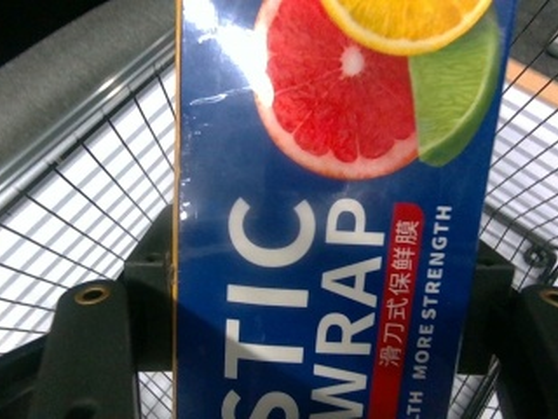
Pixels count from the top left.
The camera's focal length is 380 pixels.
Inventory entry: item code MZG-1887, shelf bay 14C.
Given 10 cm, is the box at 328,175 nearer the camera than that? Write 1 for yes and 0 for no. 1
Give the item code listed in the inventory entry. MZG-1887
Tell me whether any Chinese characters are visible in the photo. Yes, there are.
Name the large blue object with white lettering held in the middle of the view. A box of plastic wrap
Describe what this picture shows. A black gripper holds a blue box of wrap printed with citrus slices, with a metal wire basket behind it.
